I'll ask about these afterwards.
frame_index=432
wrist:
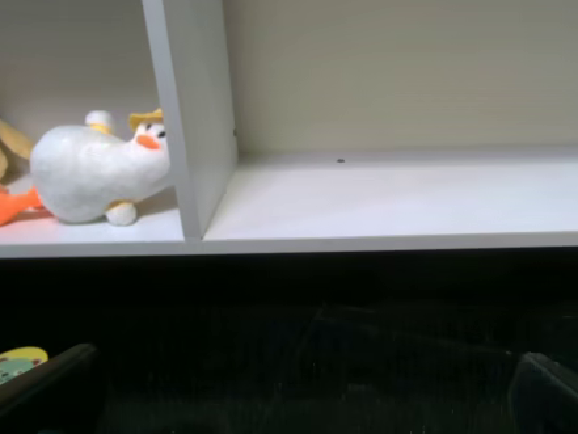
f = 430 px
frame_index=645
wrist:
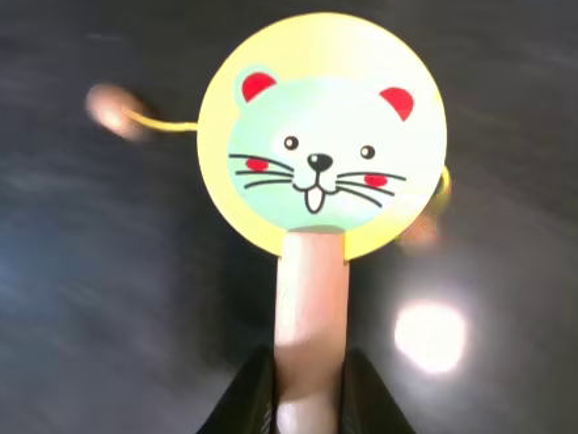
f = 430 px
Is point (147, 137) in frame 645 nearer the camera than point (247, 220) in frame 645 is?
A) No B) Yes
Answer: A
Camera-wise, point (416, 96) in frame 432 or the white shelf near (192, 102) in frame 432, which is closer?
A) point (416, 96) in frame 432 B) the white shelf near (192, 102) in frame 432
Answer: B
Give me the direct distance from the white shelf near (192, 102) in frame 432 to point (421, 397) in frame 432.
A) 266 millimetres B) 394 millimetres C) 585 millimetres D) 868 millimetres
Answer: A
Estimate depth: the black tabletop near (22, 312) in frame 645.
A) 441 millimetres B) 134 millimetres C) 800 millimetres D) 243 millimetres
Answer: B
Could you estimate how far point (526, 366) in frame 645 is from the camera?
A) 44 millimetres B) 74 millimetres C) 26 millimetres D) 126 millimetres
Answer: D
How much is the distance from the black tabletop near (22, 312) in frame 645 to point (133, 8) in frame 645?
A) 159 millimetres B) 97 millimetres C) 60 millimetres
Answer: B
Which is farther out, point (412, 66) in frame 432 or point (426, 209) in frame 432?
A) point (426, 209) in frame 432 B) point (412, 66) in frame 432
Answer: B
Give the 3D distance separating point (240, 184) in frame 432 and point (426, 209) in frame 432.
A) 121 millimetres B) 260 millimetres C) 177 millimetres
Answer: C
